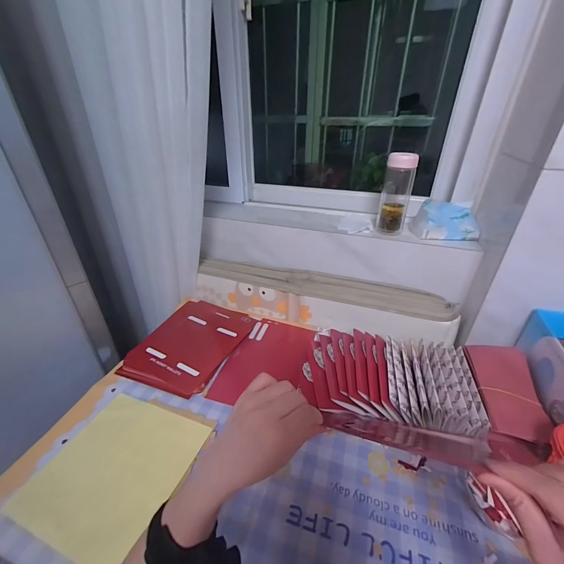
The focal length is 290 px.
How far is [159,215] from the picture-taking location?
0.683m

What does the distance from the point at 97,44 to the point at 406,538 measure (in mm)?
982

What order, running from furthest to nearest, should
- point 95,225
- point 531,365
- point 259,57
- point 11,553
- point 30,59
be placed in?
point 259,57 > point 95,225 > point 30,59 > point 531,365 > point 11,553

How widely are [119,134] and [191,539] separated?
0.752 meters

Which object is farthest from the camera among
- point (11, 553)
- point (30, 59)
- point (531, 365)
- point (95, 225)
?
point (95, 225)

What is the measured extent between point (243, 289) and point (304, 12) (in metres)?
0.847

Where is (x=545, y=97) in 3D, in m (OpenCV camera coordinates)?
(0.526, -0.369, 0.572)

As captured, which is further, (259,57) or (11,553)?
(259,57)

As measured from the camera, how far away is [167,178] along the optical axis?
65.2cm

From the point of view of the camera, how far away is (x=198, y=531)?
0.266 m

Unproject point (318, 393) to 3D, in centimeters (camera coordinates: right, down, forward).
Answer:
(6.7, 20.6, 53.2)

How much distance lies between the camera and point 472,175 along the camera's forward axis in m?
0.681

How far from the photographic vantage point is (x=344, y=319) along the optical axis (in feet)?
2.209

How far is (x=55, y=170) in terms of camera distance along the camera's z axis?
752mm

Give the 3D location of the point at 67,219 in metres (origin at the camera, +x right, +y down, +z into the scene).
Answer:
(-0.609, -0.177, 0.816)

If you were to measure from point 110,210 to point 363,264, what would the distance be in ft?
2.255

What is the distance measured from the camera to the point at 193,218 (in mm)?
711

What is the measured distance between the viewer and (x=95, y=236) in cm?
85.0

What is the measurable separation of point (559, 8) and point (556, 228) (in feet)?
1.326

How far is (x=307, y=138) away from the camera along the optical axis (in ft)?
3.362

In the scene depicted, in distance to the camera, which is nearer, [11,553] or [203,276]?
[11,553]

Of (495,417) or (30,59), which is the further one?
(30,59)

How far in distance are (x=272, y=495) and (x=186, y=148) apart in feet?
2.207
